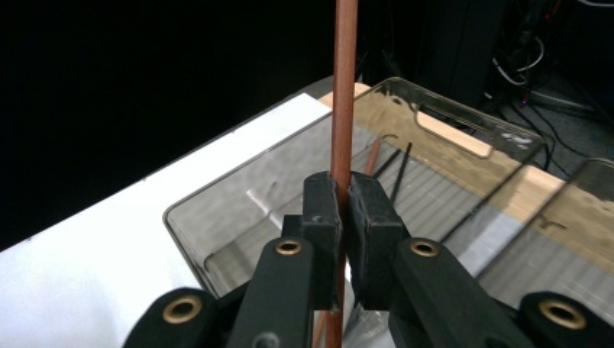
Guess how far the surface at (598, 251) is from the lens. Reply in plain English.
It's roughly 24.6cm from the lens.
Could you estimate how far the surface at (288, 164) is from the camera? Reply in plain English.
About 30.0cm.
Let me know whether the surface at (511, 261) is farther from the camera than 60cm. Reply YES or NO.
NO
